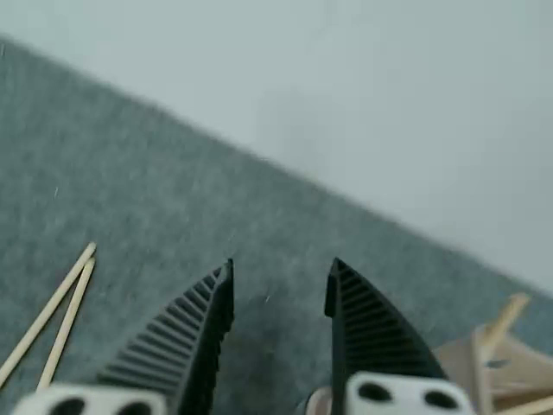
Query: Need depth of pixel <112, 373> from the camera.
A. 15.9 centimetres B. 8.1 centimetres C. 4.1 centimetres D. 31.6 centimetres
Result: B
Query: What's the z-distance of pixel <268, 75> from the camera?
A. 18.9 centimetres B. 34.8 centimetres
Result: B
Query: i need the depth for pixel <359, 386>
A. 7.3 centimetres B. 18.3 centimetres C. 11.6 centimetres
Result: A
Query: Does pixel <395, 331> fall at a range of less than 5 centimetres from the camera?
A. No B. Yes
Result: A
Query: Is pixel <42, 217> at less than 40 centimetres from the camera?
A. Yes B. No
Result: A
Query: How distant is pixel <359, 386> from pixel <112, 373>?
A. 4.9 centimetres B. 2.5 centimetres
Result: A
Query: I need to know: is pixel <394, 335> over 22 centimetres from the camera?
A. Yes B. No
Result: B
